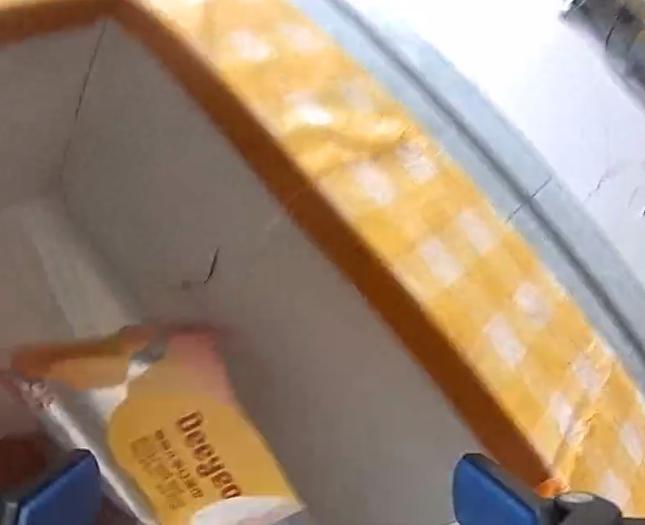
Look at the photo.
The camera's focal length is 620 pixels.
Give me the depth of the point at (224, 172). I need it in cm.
19.4
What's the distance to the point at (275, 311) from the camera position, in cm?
20.2
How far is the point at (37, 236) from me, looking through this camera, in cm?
24.8
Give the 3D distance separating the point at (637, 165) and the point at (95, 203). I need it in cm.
147.7
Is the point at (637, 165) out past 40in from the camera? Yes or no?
Yes
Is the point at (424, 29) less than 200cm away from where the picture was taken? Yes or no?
Yes
